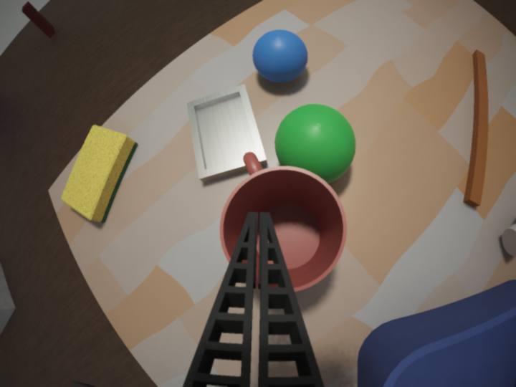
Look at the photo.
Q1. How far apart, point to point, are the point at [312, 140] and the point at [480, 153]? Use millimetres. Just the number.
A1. 201

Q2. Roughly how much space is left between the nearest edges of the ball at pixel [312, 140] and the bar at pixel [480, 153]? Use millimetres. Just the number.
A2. 134

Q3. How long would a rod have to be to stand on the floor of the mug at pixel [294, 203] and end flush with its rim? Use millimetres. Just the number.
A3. 79

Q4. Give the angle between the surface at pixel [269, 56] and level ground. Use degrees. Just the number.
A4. 48

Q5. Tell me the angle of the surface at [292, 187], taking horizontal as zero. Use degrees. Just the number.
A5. 87

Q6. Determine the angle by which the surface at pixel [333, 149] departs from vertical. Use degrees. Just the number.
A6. 54

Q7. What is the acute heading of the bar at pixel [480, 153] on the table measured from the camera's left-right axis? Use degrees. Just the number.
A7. 65

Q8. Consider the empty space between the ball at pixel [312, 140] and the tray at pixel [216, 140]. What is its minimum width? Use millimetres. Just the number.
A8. 13

